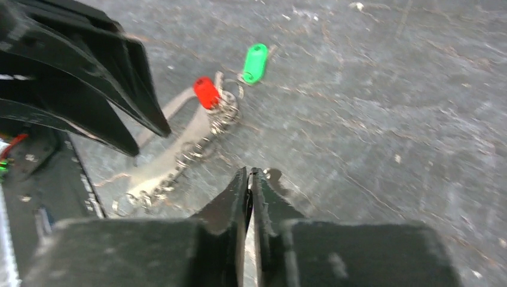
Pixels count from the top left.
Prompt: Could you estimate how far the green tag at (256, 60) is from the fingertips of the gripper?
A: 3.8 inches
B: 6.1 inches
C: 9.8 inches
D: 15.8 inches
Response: B

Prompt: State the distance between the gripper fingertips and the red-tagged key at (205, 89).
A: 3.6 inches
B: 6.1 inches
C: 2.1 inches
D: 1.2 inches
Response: B

